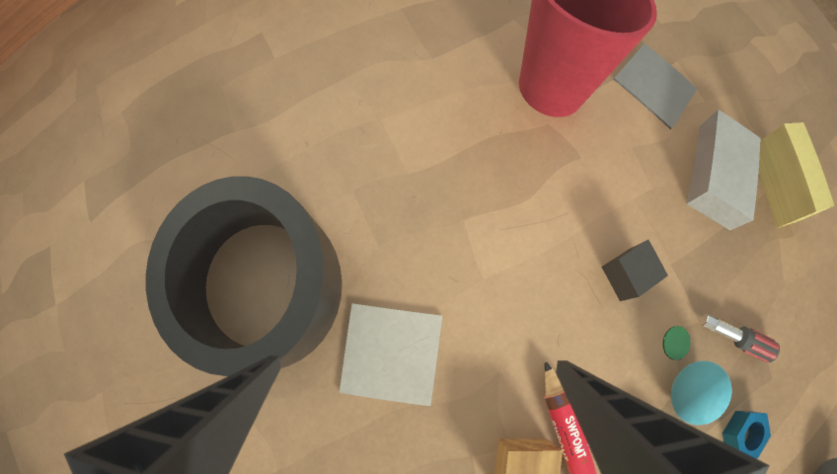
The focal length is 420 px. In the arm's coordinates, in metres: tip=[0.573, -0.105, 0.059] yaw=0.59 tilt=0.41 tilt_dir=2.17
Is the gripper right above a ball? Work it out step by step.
Ball: pixel (701, 392)
Going straight down, the gripper lands at: (419, 356)
Gap right in the picture ≈ 0.160 m
Gap up in the picture ≈ -0.027 m
Picture right, in the arm's axes = (cos(yaw), sin(yaw)) = (cos(0.59), sin(0.59)) = (0.831, 0.556)
Picture up, in the arm's axes = (-sin(yaw), cos(yaw)) = (-0.556, 0.831)
Move = gap right × picture right + gap up × picture up = 0.160 × (0.831, 0.556) + (-0.027) × (-0.556, 0.831) = (0.148, 0.067) m
Target = tip + move = (0.573, -0.105) + (0.148, 0.067) = (0.721, -0.038) m
Distance to move = √(0.148² + 0.067²) = 0.162 m
Lined up (within 0.02 m)? 0.162 ≥ 0.02, so no
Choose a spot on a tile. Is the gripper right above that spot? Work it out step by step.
Tile: pixel (391, 355)
Going straight down, the gripper lands at: (419, 356)
Gap right in the picture ≈ -0.015 m
Gap up in the picture ≈ 0.001 m
Picture right, in the arm's axes = (cos(yaw), sin(yaw)) = (cos(0.59), sin(0.59)) = (0.831, 0.556)
Picture up, in the arm's axes = (-sin(yaw), cos(yaw)) = (-0.556, 0.831)
Move = gap right × picture right + gap up × picture up = -0.015 × (0.831, 0.556) + 0.001 × (-0.556, 0.831) = (-0.013, -0.008) m
Target = tip + move = (0.573, -0.105) + (-0.013, -0.008) = (0.560, -0.113) m
Distance to move = √((-0.013)² + (-0.008)²) = 0.015 m
Lined up (within 0.02 m)? 0.015 < 0.02, so yes
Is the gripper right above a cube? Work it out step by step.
Cube: pixel (527, 456)
Going straight down, the gripper lands at: (419, 356)
Gap right in the picture ≈ 0.056 m
Gap up in the picture ≈ -0.052 m
Picture right, in the arm's axes = (cos(yaw), sin(yaw)) = (cos(0.59), sin(0.59)) = (0.831, 0.556)
Picture up, in the arm's axes = (-sin(yaw), cos(yaw)) = (-0.556, 0.831)
Move = gap right × picture right + gap up × picture up = 0.056 × (0.831, 0.556) + (-0.052) × (-0.556, 0.831) = (0.075, -0.012) m
Target = tip + move = (0.573, -0.105) + (0.075, -0.012) = (0.648, -0.117) m
Distance to move = √(0.075² + (-0.012)²) = 0.076 m
Lined up (within 0.02 m)? 0.076 ≥ 0.02, so no
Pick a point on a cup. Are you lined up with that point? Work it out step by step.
Cup: pixel (577, 48)
Going straight down, the gripper lands at: (419, 356)
Gap right in the picture ≈ 0.079 m
Gap up in the picture ≈ 0.148 m
Picture right, in the arm's axes = (cos(yaw), sin(yaw)) = (cos(0.59), sin(0.59)) = (0.831, 0.556)
Picture up, in the arm's axes = (-sin(yaw), cos(yaw)) = (-0.556, 0.831)
Move = gap right × picture right + gap up × picture up = 0.079 × (0.831, 0.556) + 0.148 × (-0.556, 0.831) = (-0.017, 0.167) m
Target = tip + move = (0.573, -0.105) + (-0.017, 0.167) = (0.556, 0.062) m
Distance to move = √((-0.017)² + 0.167²) = 0.168 m
Lined up (within 0.02 m)? 0.168 ≥ 0.02, so no
